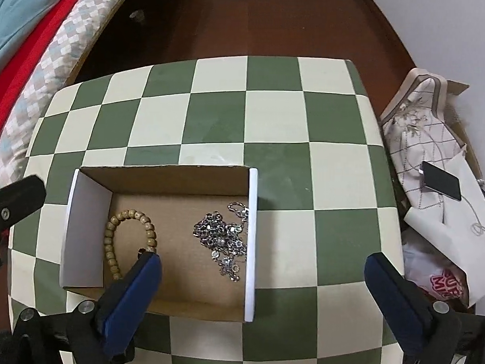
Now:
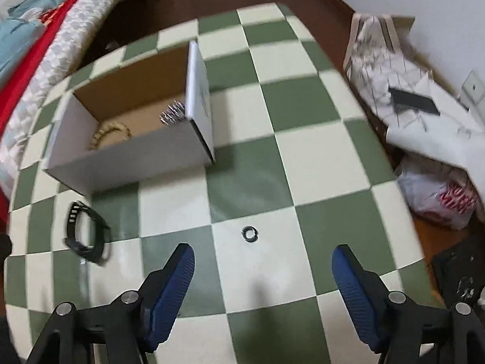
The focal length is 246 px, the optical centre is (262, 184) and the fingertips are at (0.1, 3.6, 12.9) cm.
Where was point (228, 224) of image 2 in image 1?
out of view
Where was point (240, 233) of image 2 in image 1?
out of view
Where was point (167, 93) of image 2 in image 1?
[206, 195]
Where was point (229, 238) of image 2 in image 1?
out of view
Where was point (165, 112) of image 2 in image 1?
[202, 228]
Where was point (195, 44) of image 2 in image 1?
[256, 170]
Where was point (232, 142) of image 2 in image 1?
[273, 287]
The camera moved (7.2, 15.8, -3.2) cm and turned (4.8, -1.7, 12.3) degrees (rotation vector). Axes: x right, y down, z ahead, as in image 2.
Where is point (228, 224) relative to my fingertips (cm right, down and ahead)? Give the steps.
Same point in image 1: out of view, so can't triangulate
Depth by eye: about 21.4 cm
Right of the camera = (x - centre x) * depth / focal length = (228 - 262) * 21.4 / 246 = -3.0 cm
Down from the camera = (y - centre y) * depth / focal length = (224 - 184) * 21.4 / 246 = 3.5 cm
Offset = (right, down, depth) - fingertips = (-3.0, 3.5, 21.4) - (0.1, 3.6, 12.9) = (-3.1, -0.1, 8.5) cm
If I closed now, would that point be between the fingertips? no
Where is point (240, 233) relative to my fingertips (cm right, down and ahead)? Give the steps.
Same point in image 1: out of view, so can't triangulate
Depth by eye: about 21.0 cm
Right of the camera = (x - centre x) * depth / focal length = (240 - 262) * 21.0 / 246 = -1.9 cm
Down from the camera = (y - centre y) * depth / focal length = (233 - 184) * 21.0 / 246 = 4.2 cm
Offset = (right, down, depth) - fingertips = (-1.9, 4.2, 21.0) - (0.1, 3.6, 12.9) = (-2.0, 0.6, 8.1) cm
If I closed now, would that point be between the fingertips? no
